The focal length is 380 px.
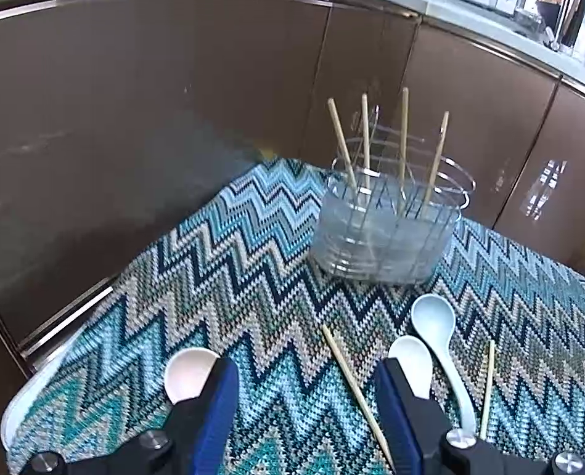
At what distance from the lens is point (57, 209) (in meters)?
0.296

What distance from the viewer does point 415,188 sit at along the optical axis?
0.342 meters

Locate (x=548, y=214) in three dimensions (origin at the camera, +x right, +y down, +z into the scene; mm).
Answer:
(809, -90, 1006)

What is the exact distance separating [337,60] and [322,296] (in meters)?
0.481

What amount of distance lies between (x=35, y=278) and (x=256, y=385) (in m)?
0.231

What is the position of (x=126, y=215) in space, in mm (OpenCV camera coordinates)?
(-179, -26, 383)

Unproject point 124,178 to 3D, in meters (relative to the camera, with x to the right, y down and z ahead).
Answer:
(-0.171, -0.063, 0.358)

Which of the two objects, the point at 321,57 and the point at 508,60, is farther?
the point at 508,60

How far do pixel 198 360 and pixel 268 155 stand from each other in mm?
406

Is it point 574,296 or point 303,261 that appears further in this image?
point 574,296

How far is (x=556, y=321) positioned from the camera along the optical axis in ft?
1.328

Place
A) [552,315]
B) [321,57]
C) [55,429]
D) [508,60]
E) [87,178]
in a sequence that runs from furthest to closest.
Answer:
1. [508,60]
2. [321,57]
3. [552,315]
4. [87,178]
5. [55,429]

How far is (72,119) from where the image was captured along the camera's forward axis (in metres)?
0.270

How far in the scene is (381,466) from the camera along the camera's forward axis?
242mm

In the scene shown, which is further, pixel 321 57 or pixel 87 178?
pixel 321 57

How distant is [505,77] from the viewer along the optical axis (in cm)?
91.3

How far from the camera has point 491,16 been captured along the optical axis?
1223mm

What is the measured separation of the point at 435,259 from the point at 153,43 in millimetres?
364

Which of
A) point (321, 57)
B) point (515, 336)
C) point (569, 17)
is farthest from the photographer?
point (569, 17)

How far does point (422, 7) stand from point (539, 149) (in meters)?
0.545

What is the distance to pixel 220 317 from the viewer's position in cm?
33.7

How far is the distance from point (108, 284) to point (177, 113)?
20.7 centimetres

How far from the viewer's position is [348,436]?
0.854 ft
